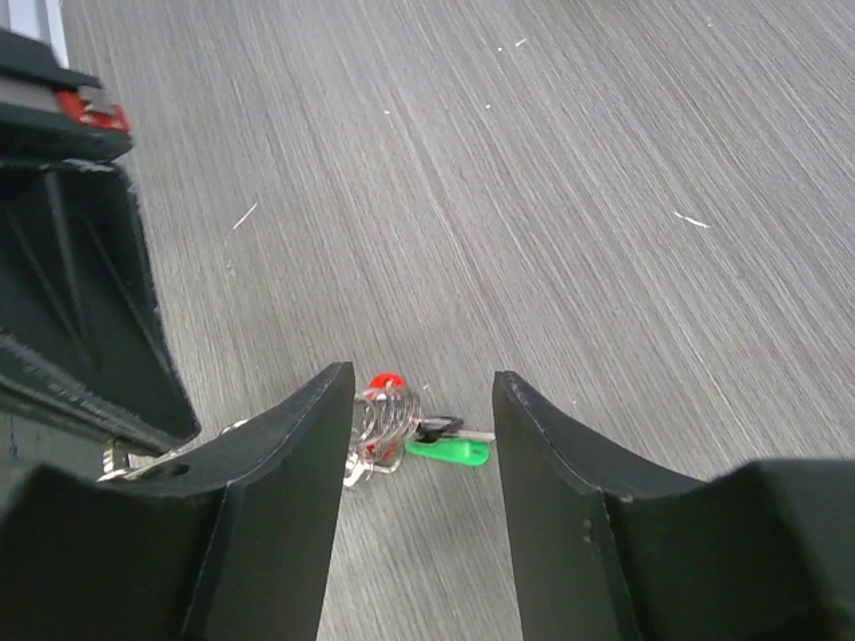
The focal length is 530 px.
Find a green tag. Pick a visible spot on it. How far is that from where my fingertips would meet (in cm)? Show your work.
Where the fingertips would meet: at (419, 383), depth ~ 14.9 cm
Green tag: at (452, 450), depth ~ 28.2 cm
Forward = object depth - fingertip depth = 28.2 - 14.9 = 13.3 cm
Right of the fingertips ~ 1.5 cm
Down from the fingertips ~ 5.3 cm
Total distance = sqrt(forward**2 + right**2 + down**2) = sqrt(13.3**2 + 1.5**2 + 5.3**2) = 14.4 cm
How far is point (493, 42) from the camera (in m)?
0.394
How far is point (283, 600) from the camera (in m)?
0.085
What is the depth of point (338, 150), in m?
0.364
